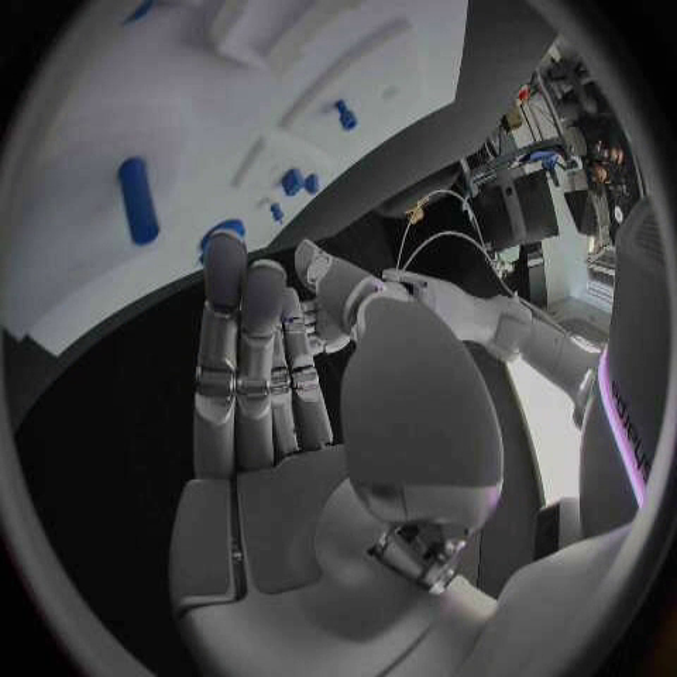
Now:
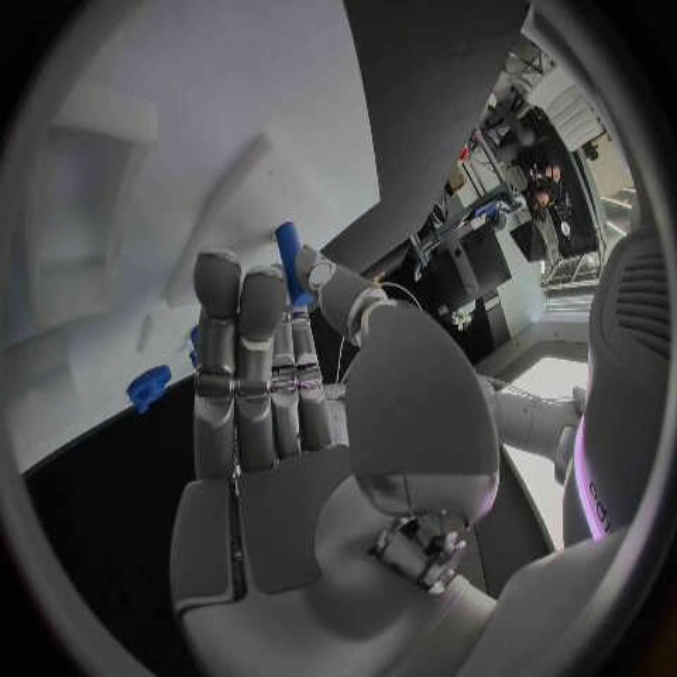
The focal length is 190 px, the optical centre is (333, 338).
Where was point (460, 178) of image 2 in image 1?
[517, 117]
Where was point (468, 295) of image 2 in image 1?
[515, 238]
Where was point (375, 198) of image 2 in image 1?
[450, 101]
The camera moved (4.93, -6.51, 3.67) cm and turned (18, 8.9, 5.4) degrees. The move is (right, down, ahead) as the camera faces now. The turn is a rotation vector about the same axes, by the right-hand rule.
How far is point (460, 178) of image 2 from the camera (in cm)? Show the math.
In image 1: (517, 117)
Lens distortion: too large to triangulate
Estimated depth ≈ 80.1 cm
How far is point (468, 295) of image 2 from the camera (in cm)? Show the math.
In image 1: (515, 238)
Lens distortion: too large to triangulate
Estimated depth ≈ 92.4 cm
